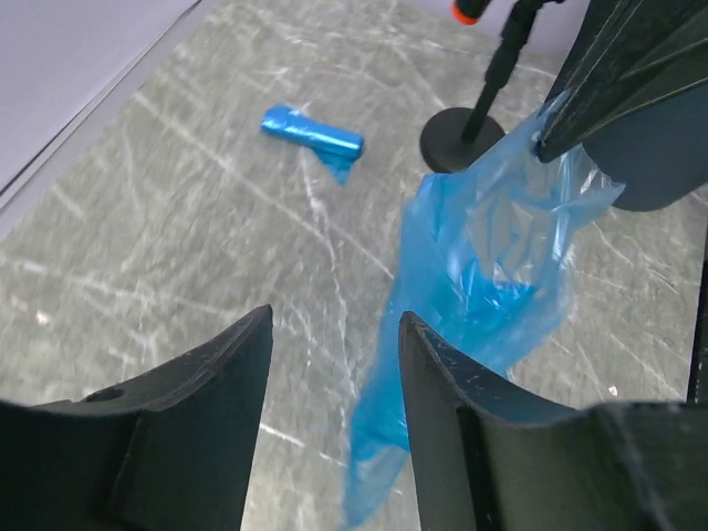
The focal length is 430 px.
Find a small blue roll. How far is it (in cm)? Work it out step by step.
Pixel: (337, 146)
Opposite edges: (266, 112), (354, 162)
Apparent size = √((354 − 266)² + (162 − 112)²) = 101 px
Real size ≈ 11.9 cm
Distance from the camera = focal length × real size ÷ apparent size = 430 × 11.9 ÷ 101 = 50.7 cm
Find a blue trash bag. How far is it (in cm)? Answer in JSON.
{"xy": [488, 229], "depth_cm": 17.9}
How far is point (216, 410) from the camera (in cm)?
9.1
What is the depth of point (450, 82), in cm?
57.7
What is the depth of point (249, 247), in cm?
46.2
